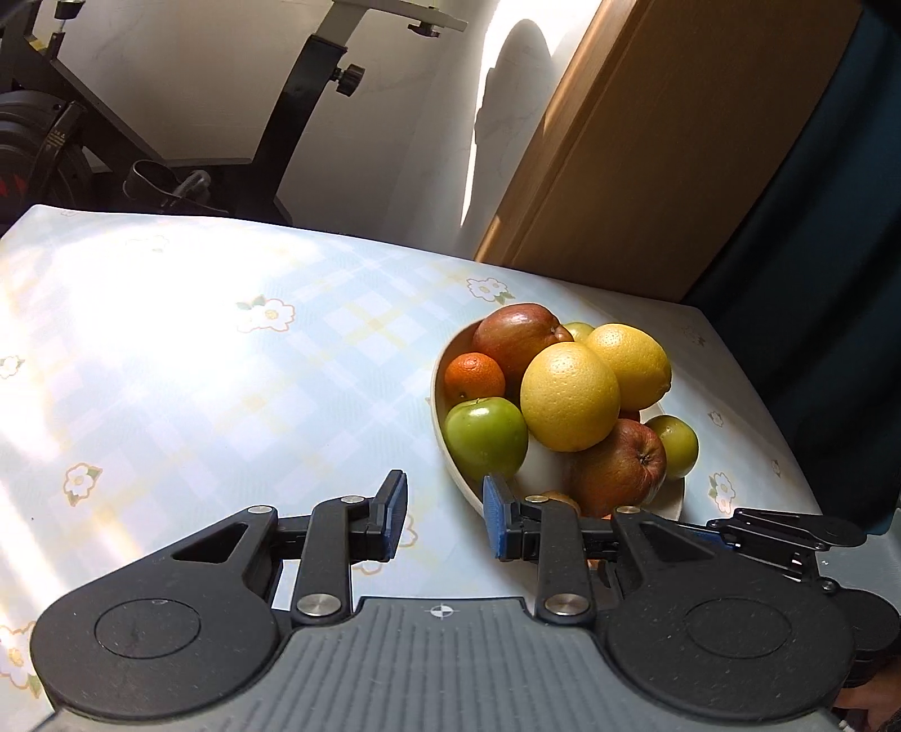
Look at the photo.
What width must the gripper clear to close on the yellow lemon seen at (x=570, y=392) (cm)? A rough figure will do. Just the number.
6
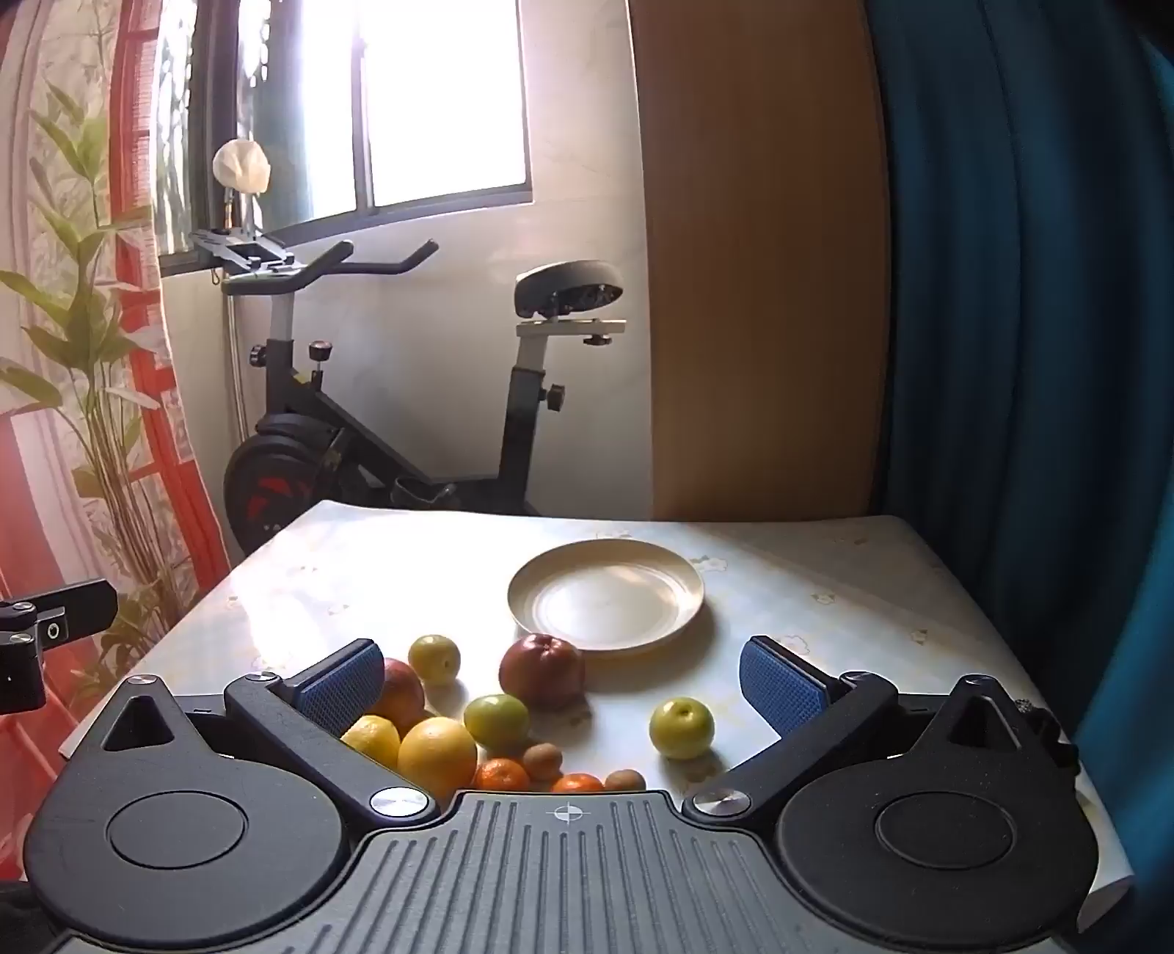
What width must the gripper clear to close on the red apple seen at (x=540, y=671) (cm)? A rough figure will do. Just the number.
7
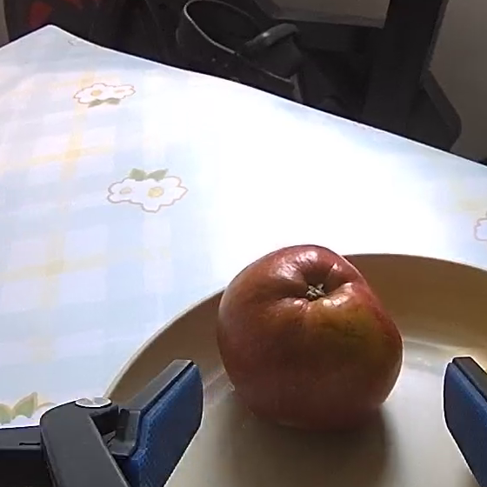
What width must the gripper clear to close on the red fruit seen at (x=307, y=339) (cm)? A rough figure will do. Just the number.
6
